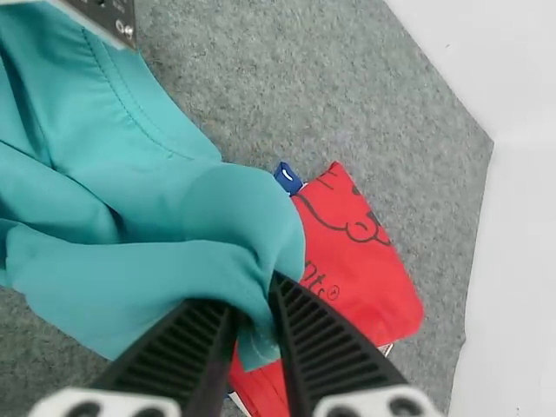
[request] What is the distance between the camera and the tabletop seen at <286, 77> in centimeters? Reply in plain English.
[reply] Looking through the camera, the tabletop seen at <286, 77> is about 34.4 cm away.
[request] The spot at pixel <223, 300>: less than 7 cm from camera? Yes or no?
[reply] No
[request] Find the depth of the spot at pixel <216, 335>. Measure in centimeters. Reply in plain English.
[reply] The spot at pixel <216, 335> has a depth from the camera of 9.9 cm.
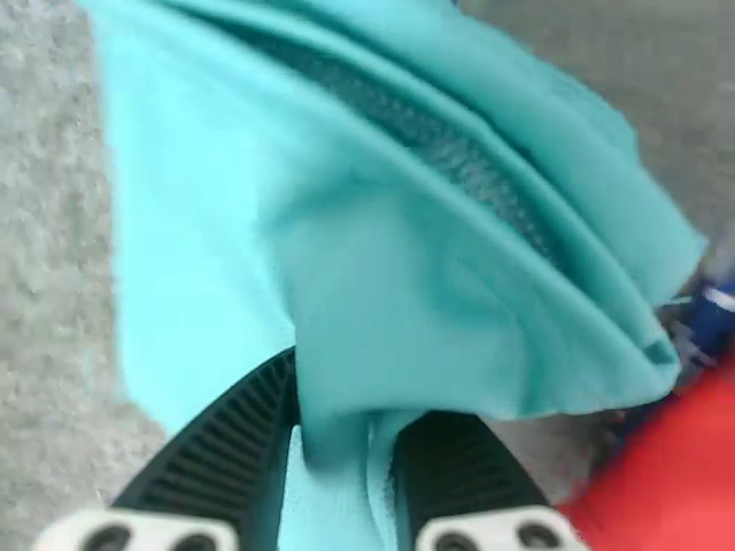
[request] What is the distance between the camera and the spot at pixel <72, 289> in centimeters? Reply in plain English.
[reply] Looking through the camera, the spot at pixel <72, 289> is about 18.9 cm away.
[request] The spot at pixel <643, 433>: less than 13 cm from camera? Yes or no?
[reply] No
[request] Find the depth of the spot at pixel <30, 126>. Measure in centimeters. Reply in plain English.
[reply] The spot at pixel <30, 126> has a depth from the camera of 16.2 cm.
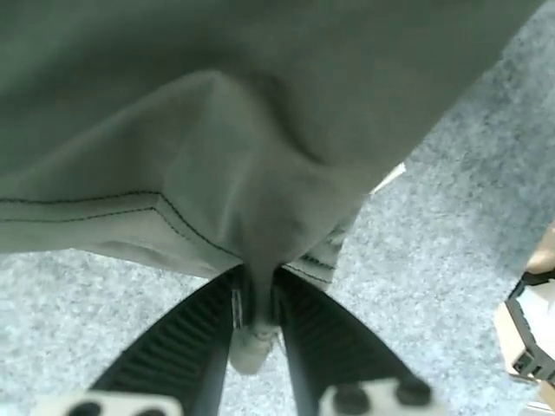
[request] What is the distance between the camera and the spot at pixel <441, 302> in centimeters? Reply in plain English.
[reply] Looking through the camera, the spot at pixel <441, 302> is about 20.3 cm away.
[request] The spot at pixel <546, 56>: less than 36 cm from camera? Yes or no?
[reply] Yes
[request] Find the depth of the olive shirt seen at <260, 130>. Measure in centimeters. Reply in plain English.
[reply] The olive shirt seen at <260, 130> has a depth from the camera of 13.5 cm.
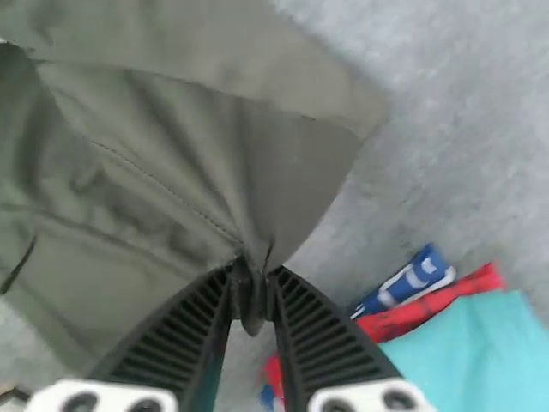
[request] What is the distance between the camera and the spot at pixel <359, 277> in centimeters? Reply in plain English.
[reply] Looking through the camera, the spot at pixel <359, 277> is about 28.9 cm away.
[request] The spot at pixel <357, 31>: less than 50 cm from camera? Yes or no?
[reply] Yes
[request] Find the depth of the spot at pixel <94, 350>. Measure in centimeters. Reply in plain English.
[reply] The spot at pixel <94, 350> has a depth from the camera of 24.6 cm.
